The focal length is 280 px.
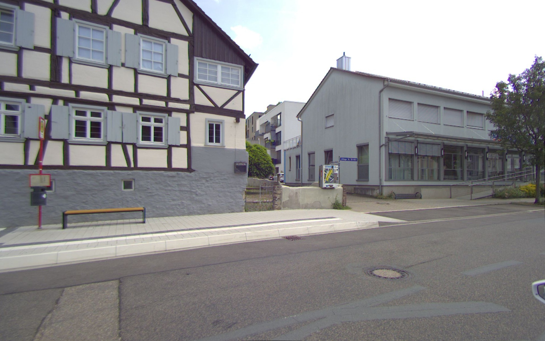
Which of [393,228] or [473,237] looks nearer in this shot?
[473,237]

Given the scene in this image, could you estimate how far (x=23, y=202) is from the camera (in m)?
8.18

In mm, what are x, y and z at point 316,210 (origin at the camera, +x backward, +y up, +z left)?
(-11681, -1512, -1747)

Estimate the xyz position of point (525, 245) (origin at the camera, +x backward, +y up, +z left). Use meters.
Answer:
(-6.44, -1.61, -5.78)

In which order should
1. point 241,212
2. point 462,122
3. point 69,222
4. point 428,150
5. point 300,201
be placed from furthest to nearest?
point 462,122 > point 428,150 > point 300,201 > point 241,212 > point 69,222

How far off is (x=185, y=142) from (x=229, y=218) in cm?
337

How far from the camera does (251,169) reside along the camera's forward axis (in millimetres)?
21201

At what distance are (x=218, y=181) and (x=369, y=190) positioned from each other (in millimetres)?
12802

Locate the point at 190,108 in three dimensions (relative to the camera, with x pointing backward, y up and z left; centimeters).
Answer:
(-1058, 232, 320)

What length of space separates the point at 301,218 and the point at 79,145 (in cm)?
745

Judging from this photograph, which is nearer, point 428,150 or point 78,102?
point 78,102

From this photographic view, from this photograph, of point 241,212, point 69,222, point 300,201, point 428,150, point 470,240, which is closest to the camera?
point 470,240

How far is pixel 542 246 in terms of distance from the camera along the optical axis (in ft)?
20.6

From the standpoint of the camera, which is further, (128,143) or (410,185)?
(410,185)

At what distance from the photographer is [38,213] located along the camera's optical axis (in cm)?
787

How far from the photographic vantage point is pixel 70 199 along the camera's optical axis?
8765mm

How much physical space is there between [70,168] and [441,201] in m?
18.2

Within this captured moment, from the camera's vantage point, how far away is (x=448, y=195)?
824 inches

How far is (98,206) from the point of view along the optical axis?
9.14 m

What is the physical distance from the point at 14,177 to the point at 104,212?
103 inches

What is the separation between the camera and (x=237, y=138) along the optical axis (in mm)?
11456

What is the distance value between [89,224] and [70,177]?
5.08ft

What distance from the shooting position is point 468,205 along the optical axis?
15080 mm
